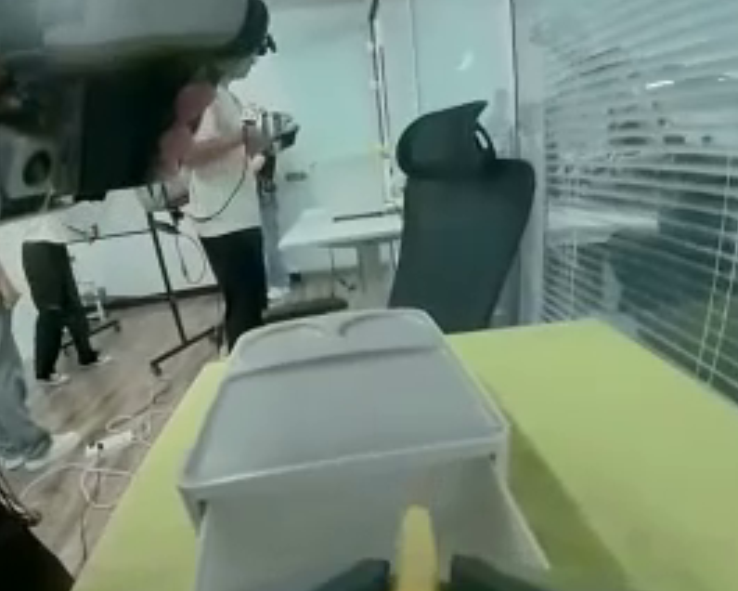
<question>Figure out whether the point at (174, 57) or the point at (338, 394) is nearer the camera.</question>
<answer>the point at (174, 57)</answer>
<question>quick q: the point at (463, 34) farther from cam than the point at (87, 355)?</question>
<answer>no</answer>
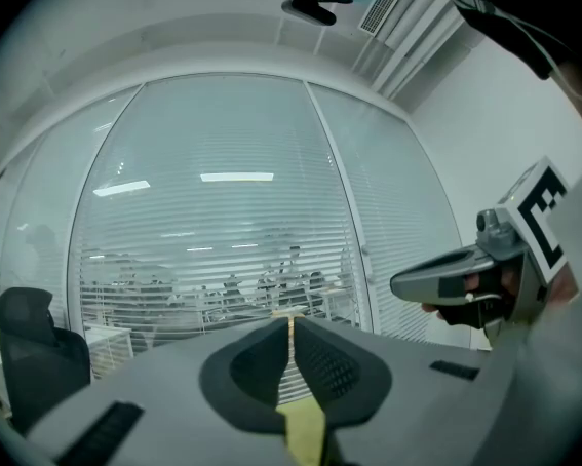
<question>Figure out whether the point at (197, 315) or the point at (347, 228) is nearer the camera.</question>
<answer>the point at (197, 315)</answer>
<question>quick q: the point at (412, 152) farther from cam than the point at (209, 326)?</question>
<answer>yes</answer>
